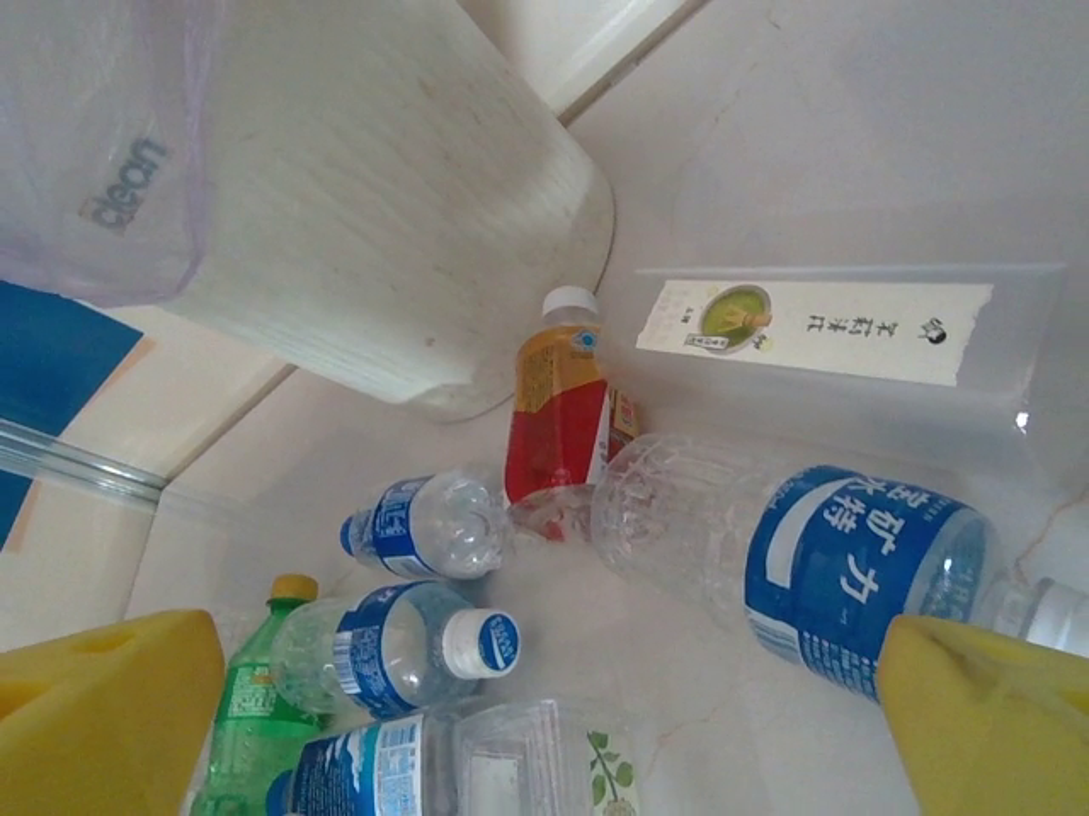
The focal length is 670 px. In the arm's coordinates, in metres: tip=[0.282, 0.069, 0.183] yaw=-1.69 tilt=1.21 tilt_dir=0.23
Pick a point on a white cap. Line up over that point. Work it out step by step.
White cap: pixel (482, 638)
Going straight down, the gripper lands at: (933, 762)
Error right in the image ≈ -0.155 m
Error up in the image ≈ 0.056 m
Image right, in the arm's axes = (cos(yaw), sin(yaw)) = (cos(-1.69), sin(-1.69)) = (-0.119, -0.993)
Image up, in the arm's axes = (-sin(yaw), cos(yaw)) = (0.993, -0.119)
Move = error right · image right + error up · image up = -0.155 · (-0.119, -0.993) + 0.056 · (0.993, -0.119) = (0.074, 0.147) m
Goal = tip + move = (0.282, 0.069) + (0.074, 0.147) = (0.356, 0.216) m
Distance to move = √(0.074² + 0.147²) = 0.165 m
Lined up already (within 0.02 m)? 0.165 ≥ 0.02, so no
